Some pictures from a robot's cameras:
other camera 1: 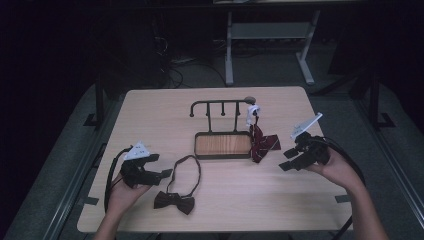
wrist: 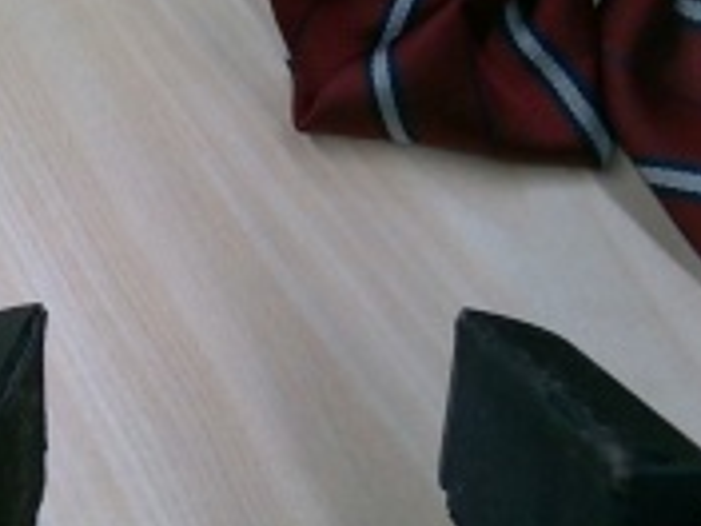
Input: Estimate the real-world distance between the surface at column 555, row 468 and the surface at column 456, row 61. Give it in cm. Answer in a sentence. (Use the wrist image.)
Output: A string stretched from the surface at column 555, row 468 to the surface at column 456, row 61 would measure 12.0 centimetres.
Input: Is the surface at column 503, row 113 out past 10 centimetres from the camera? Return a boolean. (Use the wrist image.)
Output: true
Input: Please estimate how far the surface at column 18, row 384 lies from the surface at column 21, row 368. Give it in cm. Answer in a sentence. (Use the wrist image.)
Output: Measured in 3D, the distance from the surface at column 18, row 384 to the surface at column 21, row 368 is 0.3 centimetres.
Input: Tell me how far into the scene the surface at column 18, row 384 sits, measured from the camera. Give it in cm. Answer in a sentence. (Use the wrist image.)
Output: The camera sees the surface at column 18, row 384 at a depth of 8.3 centimetres.
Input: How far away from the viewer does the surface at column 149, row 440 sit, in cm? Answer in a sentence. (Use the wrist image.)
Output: Along the camera's viewing axis, the surface at column 149, row 440 is 18.4 centimetres out.
